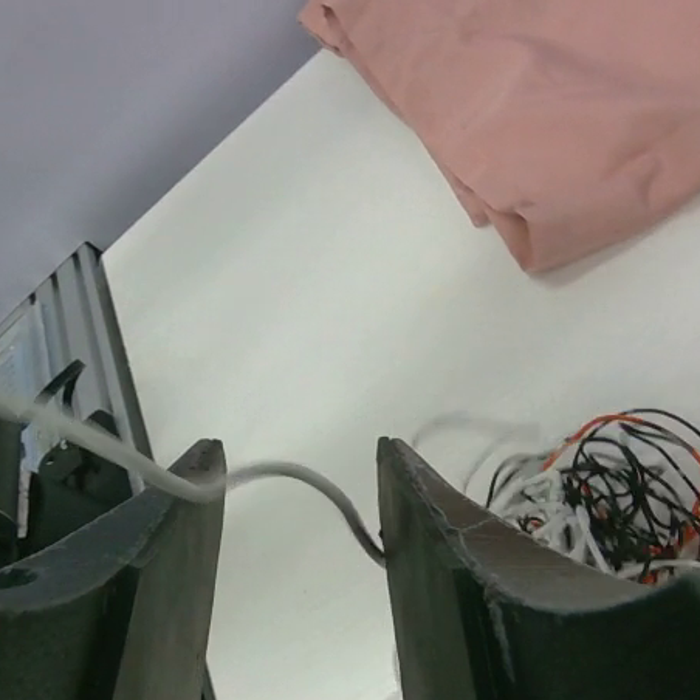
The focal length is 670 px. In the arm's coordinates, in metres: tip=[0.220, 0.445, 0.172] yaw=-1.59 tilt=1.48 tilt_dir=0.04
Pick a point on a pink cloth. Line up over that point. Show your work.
Pink cloth: at (584, 107)
Where the gripper would land: (522, 605)
Gap right in the picture ≈ 0.080 m
Gap up in the picture ≈ 0.218 m
Picture right, in the arm's axes = (cos(yaw), sin(yaw)) = (cos(-1.59), sin(-1.59)) = (-0.019, -1.000)
Picture up, in the arm's axes = (-sin(yaw), cos(yaw)) = (1.000, -0.019)
Move = gap right · picture right + gap up · picture up = 0.080 · (-0.019, -1.000) + 0.218 · (1.000, -0.019) = (0.216, -0.084) m
Target = tip + move = (0.220, 0.445) + (0.216, -0.084) = (0.436, 0.361) m
Length of the move = √(0.216² + (-0.084)²) = 0.232 m
Lined up before moving (within 0.02 m)? 0.232 ≥ 0.02, so no
